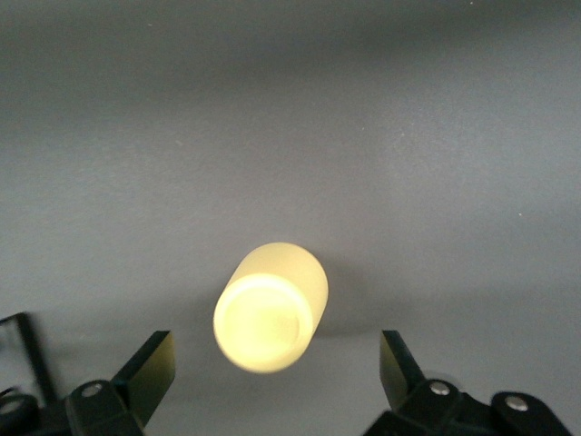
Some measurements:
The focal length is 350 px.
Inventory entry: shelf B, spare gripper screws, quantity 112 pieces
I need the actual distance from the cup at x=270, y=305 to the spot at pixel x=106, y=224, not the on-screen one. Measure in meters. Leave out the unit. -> 0.17
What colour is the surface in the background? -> Grey
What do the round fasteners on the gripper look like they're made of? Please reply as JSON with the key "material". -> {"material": "metal"}
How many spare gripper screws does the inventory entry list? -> The entry lists 112 pieces.
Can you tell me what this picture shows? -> A pale yellow, cup-like cylinder lies on its side on a plain grey surface, with the black fingers of a gripper reaching in from the bottom edge.
